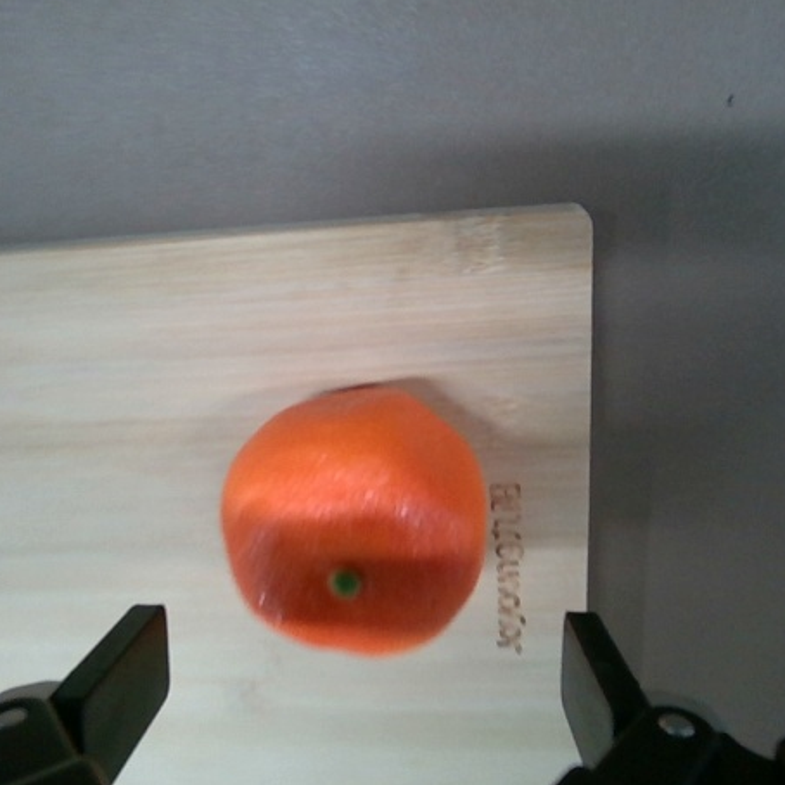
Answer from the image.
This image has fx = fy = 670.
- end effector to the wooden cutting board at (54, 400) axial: 6 cm
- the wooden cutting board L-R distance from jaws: Left: 11 cm
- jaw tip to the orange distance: 4 cm
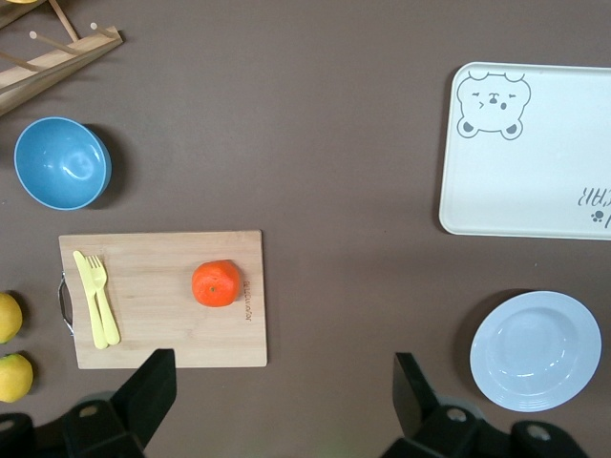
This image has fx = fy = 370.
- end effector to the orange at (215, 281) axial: 39 cm
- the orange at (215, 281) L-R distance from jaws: Left: 13 cm
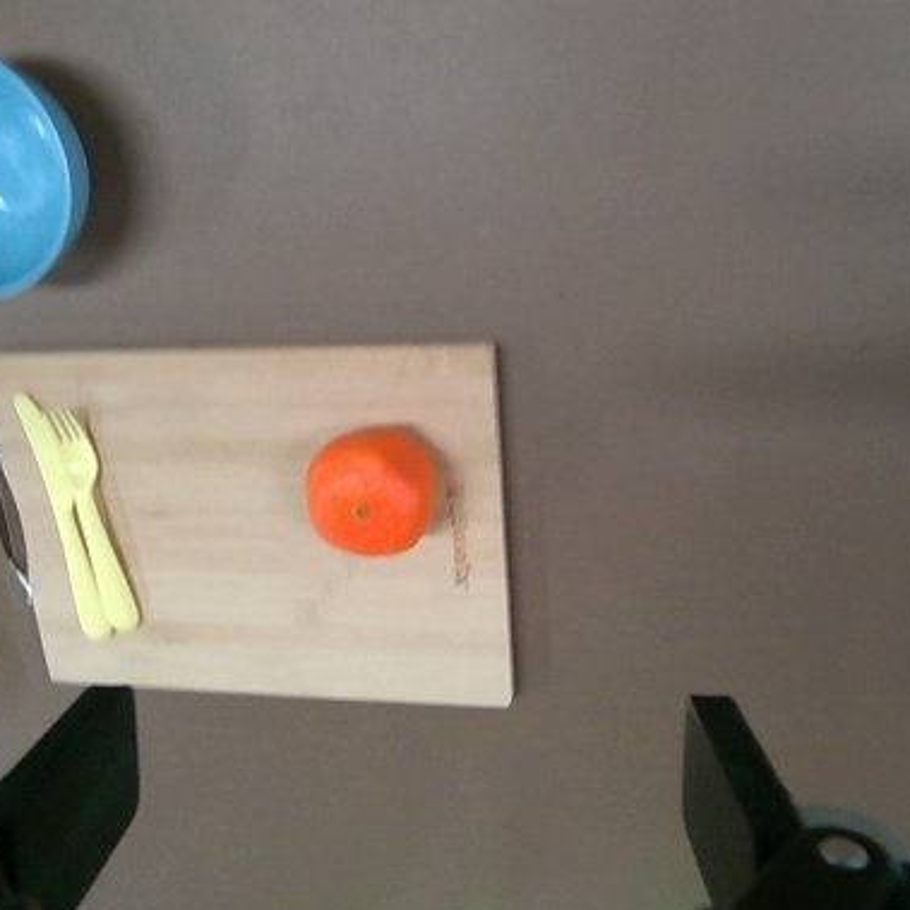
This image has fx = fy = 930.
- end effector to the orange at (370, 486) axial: 34 cm
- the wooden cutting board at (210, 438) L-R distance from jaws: Left: 15 cm
